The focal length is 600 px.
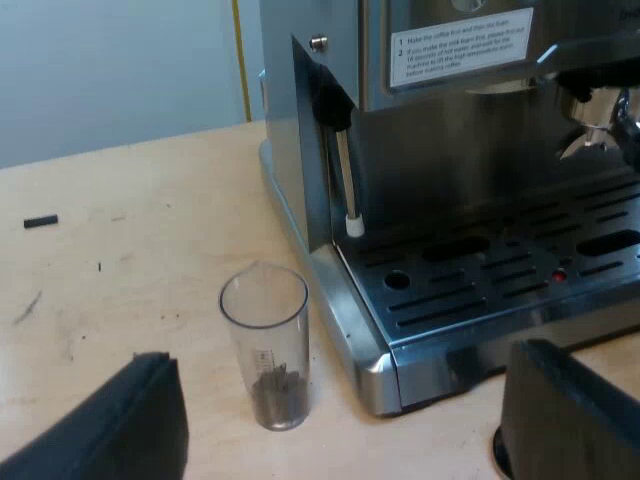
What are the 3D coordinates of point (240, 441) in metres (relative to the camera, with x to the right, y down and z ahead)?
(-0.059, 0.125, 0.408)

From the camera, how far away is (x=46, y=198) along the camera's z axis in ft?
2.059

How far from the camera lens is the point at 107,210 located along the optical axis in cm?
60.8

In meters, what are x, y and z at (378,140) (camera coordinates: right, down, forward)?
(0.035, -0.080, 0.422)

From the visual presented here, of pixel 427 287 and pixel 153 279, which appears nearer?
pixel 427 287

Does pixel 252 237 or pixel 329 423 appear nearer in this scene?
pixel 329 423

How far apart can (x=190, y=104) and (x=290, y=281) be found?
857 mm

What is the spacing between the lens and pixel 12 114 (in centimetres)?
106.3

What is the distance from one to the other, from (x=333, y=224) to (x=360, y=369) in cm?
12.1

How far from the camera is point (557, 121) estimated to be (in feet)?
1.529

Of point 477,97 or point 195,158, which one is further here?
point 195,158

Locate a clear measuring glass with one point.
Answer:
(265, 345)

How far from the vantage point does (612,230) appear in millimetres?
467

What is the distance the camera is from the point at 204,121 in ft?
3.808

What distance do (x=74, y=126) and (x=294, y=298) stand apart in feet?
2.930

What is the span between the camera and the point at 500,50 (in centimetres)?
28.1

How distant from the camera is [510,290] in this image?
424mm

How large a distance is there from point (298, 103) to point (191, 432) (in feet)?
0.765
